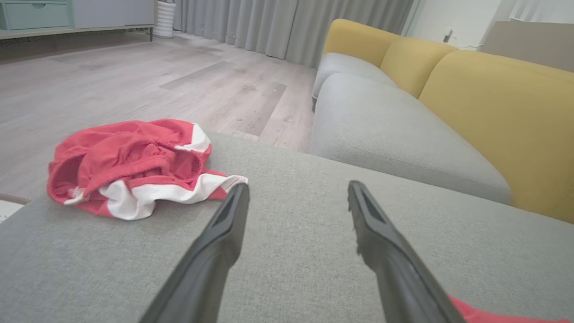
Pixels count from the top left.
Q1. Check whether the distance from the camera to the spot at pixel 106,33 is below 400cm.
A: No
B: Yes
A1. B

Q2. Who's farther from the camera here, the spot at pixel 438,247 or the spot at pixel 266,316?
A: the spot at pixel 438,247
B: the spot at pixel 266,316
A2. A

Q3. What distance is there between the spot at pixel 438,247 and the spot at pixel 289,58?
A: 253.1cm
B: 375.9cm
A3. B

